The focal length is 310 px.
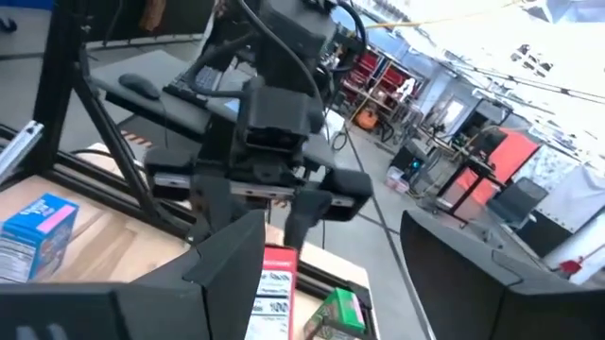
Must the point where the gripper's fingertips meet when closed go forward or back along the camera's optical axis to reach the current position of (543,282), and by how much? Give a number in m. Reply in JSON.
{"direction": "back", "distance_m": 0.051}

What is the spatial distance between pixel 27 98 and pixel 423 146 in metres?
4.752

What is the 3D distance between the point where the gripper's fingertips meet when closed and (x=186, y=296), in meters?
0.065

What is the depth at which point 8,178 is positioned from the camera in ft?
1.729

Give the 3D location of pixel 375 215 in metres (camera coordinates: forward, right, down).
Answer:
(3.444, 0.783, 0.494)

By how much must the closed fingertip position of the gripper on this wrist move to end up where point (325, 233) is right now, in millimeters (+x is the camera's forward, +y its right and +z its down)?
(2521, 157, 512)

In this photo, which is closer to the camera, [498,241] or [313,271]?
[313,271]

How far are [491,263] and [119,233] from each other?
0.624 metres

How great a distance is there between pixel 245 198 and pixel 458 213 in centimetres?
514.5

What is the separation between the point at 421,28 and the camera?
506.7 cm

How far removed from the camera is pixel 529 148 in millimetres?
4667

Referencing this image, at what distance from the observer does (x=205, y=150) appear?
943mm

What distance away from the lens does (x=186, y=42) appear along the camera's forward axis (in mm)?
4429

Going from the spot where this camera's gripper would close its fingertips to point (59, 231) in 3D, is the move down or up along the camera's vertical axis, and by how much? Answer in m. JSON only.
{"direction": "down", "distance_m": 0.058}

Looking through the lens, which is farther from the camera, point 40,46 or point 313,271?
point 40,46

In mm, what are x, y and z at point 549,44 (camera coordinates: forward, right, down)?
(4327, 3481, -1819)

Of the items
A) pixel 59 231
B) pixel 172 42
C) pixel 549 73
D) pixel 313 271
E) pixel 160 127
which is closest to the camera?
pixel 59 231

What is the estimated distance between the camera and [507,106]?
193.51 inches

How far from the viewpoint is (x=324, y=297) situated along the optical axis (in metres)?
0.676

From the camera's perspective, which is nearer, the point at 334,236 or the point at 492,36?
the point at 334,236

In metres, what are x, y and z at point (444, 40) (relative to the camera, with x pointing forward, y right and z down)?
(5.016, 2.289, -2.179)

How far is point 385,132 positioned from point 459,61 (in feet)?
5.438

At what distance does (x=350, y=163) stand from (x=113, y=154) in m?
3.835

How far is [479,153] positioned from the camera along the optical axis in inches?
174.86

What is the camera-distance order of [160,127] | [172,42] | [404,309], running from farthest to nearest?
[172,42], [404,309], [160,127]

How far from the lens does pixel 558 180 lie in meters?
4.778

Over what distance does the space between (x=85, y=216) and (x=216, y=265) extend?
2.018ft
